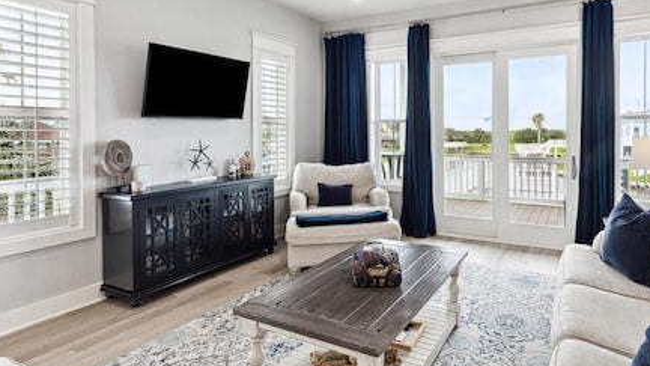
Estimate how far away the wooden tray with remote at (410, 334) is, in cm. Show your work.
Opposite edges: (420, 320), (399, 350)
Actual span ≈ 20.8 cm
Span in the image = √((420 - 399)² + (350 - 320)²) = 37 px
Focal length ≈ 400 px
Depth = focal length · actual span / span in the image = 400 · 20.8 / 37 = 224.9 cm
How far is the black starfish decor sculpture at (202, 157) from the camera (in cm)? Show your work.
Opposite edges: (200, 139), (200, 170)
Actual span ≈ 30.2 cm
Span in the image = 170 - 139 = 31 px
Depth = focal length · actual span / span in the image = 400 · 30.2 / 31 = 389.7 cm
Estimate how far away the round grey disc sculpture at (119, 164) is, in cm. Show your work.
Opposite edges: (116, 139), (116, 185)
Actual span ≈ 34.9 cm
Span in the image = 185 - 139 = 46 px
Depth = focal length · actual span / span in the image = 400 · 34.9 / 46 = 303.5 cm
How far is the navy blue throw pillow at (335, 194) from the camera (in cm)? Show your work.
Opposite edges: (318, 194), (352, 194)
Actual span ≈ 36.5 cm
Span in the image = 352 - 318 = 34 px
Depth = focal length · actual span / span in the image = 400 · 36.5 / 34 = 429.4 cm
